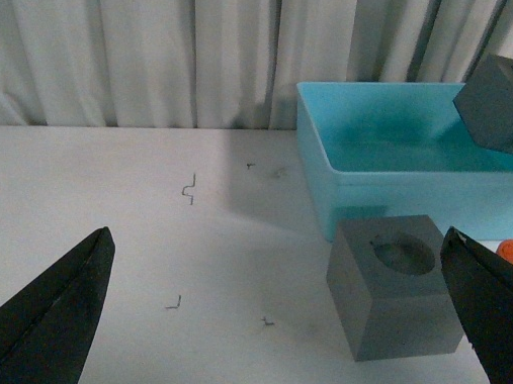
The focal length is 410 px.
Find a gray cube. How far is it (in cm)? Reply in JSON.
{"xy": [387, 283], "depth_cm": 30.9}
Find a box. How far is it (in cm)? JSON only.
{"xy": [387, 149], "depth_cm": 63.0}
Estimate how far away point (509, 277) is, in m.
0.08
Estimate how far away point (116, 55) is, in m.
0.59
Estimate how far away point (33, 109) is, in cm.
67.2
